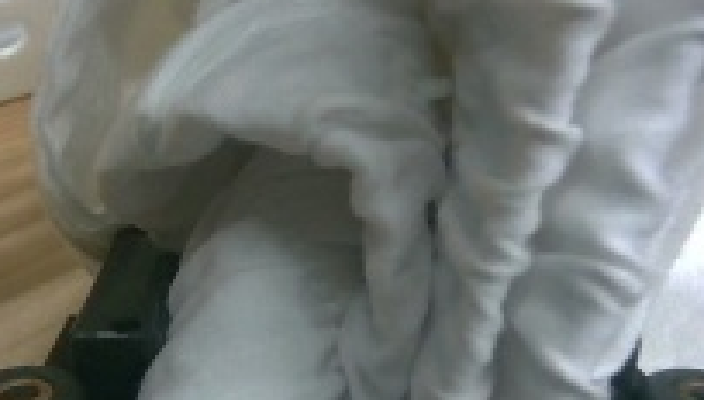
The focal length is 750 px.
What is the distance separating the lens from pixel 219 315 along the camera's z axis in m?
0.077

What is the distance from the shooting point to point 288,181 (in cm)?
8.2

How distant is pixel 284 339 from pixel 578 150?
0.033m

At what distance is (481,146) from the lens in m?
0.066

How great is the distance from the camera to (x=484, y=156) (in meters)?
0.066

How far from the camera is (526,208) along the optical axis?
64 millimetres

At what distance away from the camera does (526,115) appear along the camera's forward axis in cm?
6.3

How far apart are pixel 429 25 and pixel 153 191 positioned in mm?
38

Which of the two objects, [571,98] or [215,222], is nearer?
[571,98]

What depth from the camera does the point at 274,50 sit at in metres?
0.076

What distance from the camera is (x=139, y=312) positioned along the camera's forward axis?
8.1 centimetres

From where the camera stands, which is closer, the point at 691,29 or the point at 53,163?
the point at 691,29

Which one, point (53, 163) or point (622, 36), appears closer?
point (622, 36)

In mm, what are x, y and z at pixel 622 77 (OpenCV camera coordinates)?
(21, -9, 62)

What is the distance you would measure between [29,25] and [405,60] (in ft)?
0.331

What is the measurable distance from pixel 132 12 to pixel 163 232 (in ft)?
0.090

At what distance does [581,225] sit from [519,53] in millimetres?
15

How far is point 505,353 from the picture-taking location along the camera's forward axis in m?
0.066

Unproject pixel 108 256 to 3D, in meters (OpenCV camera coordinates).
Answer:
(-0.031, 0.007, 0.092)

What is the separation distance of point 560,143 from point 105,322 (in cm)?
4.9

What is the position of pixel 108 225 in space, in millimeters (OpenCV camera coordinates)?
(-32, 3, 96)
